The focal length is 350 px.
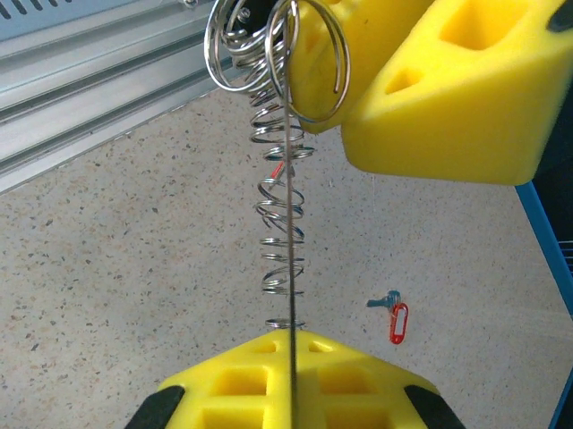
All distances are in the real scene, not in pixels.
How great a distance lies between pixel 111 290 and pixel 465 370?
458 mm

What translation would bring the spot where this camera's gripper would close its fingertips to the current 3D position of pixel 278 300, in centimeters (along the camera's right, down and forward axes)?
(-1.0, 4.5, 24.3)

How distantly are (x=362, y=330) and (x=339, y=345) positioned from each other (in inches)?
12.91

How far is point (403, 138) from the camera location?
6.5cm

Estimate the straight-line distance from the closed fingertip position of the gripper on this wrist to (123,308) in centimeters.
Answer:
21.8

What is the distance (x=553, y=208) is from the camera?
2.096 ft

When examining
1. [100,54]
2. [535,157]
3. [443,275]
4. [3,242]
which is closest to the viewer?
[535,157]

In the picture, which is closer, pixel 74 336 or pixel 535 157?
pixel 535 157

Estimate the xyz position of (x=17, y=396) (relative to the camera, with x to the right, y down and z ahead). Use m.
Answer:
(-0.179, 0.118, 0.230)

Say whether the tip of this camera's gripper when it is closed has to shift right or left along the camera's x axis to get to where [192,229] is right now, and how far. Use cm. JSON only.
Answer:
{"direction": "left", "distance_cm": 8.2}

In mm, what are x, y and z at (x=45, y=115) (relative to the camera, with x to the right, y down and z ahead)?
(-175, -74, 250)

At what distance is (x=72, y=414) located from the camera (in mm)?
244

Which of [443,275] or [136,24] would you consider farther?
[443,275]

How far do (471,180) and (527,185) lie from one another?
0.658 m

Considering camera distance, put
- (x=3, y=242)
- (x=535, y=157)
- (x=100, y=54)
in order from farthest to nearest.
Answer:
(x=100, y=54), (x=3, y=242), (x=535, y=157)

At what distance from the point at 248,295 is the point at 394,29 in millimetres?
271

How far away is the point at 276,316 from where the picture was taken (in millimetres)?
333

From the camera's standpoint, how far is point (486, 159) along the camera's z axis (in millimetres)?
66

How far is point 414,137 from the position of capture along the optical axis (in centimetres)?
6.4

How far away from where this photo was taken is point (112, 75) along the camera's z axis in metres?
0.276

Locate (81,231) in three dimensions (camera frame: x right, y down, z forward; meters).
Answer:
(-0.152, 0.010, 0.257)

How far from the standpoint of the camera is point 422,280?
444mm

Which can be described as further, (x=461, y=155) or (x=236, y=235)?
(x=236, y=235)

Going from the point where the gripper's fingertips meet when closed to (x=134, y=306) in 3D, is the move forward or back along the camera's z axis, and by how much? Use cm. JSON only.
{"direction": "forward", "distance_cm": 17.8}

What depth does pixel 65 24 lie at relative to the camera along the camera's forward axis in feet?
0.862

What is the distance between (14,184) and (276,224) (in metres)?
0.206

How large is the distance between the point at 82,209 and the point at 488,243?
0.533 meters
